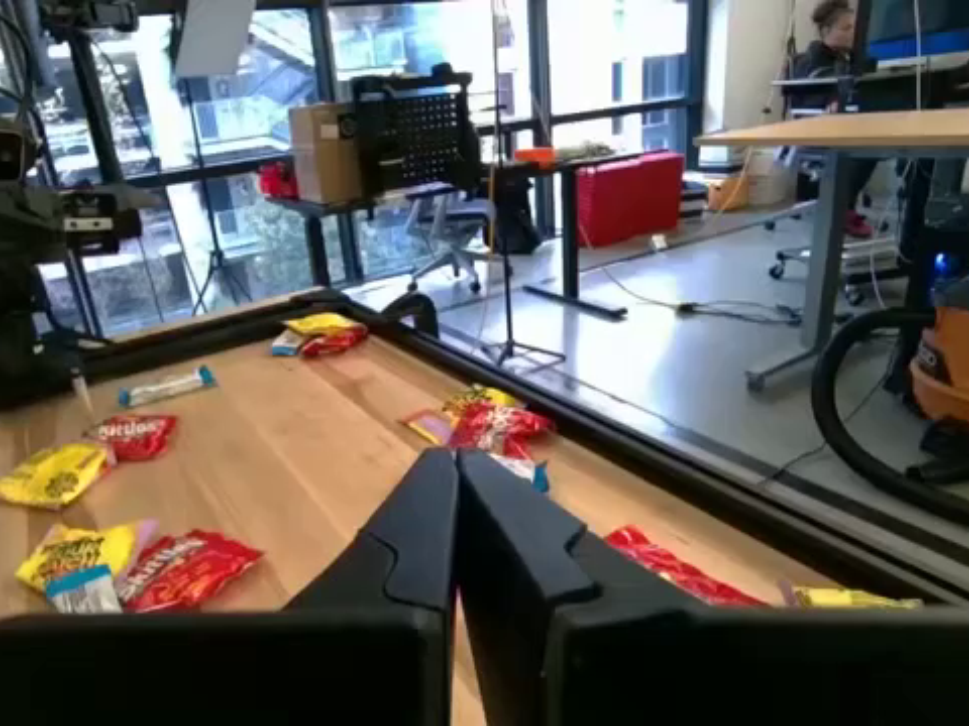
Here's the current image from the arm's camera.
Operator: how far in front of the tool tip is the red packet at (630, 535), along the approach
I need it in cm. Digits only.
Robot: 21
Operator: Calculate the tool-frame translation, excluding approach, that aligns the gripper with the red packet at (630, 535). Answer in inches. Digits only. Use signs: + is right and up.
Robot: [5, -6]
